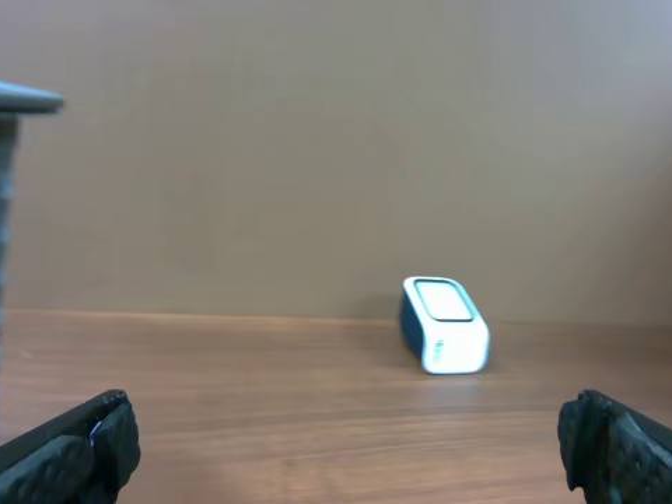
is the camera less than 1000 mm away from the plain tan wall at (328, 140)
Write 1 for yes and 0 for no. -> 1
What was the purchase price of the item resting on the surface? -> The photo cannot show this.
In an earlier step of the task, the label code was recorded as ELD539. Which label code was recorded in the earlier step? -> ELD539
Estimate the distance between the camera and point (545, 116). Use millimeters. Number only. -> 650
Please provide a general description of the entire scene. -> A small white and dark blue device with rounded edges rests on a brown wooden surface in front of a plain tan wall. Two dark gripper fingers are visible at the lower left and lower right corners. Part of a grey object extends into view at the left edge.
Straight-line distance, the plain tan wall at (328, 140) to point (545, 116)? Use millimeters. Number only. -> 324
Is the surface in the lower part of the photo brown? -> Yes, the surface is brown.
If you stretched a string from point (385, 434) straight to point (171, 97), how long would it be? Use millimeters. Number only. -> 448
